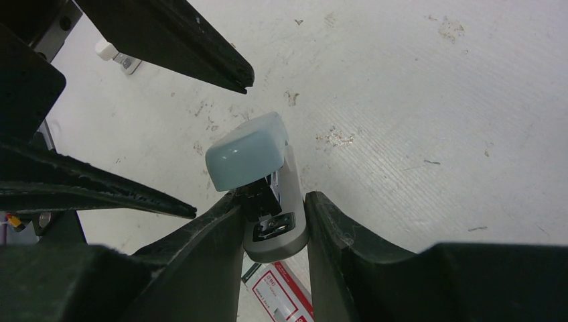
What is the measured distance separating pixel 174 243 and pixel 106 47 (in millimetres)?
444

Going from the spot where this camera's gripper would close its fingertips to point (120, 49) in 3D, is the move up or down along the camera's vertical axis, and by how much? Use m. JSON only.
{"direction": "up", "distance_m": 0.070}

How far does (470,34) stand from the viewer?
254mm

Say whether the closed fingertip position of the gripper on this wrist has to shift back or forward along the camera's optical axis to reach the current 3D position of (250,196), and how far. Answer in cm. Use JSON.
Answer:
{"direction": "back", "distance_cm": 2.8}

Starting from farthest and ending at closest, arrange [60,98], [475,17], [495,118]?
[60,98], [475,17], [495,118]

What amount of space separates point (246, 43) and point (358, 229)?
331 mm

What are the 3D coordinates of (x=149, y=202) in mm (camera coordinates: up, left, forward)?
(-14, 44, 96)

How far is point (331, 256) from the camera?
0.261 ft

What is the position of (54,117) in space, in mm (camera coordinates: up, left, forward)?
(82, 428, 541)

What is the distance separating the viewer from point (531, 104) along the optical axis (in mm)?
223

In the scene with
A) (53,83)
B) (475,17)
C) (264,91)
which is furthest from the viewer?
(264,91)

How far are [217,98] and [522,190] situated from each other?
0.32 m

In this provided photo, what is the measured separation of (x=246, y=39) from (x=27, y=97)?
0.29 m

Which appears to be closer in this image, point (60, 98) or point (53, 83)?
point (53, 83)

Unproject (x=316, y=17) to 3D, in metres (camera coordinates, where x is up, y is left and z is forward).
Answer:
(0.162, -0.039, 0.330)

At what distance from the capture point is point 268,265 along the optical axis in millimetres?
271

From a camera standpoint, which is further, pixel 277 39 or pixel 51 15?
pixel 277 39

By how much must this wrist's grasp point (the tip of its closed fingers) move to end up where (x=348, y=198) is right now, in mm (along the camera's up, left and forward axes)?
(-17, -64, 119)

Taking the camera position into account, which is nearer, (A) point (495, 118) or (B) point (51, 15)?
(B) point (51, 15)

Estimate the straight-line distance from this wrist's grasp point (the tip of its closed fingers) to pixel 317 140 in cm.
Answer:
15.5

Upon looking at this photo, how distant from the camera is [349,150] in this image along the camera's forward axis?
0.28 meters

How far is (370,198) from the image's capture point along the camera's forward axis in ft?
0.85

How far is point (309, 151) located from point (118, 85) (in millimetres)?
361

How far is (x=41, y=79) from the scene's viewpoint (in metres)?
0.12

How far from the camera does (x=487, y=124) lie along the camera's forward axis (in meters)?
0.23

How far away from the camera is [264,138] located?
0.11m

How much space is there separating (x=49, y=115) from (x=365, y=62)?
0.59m
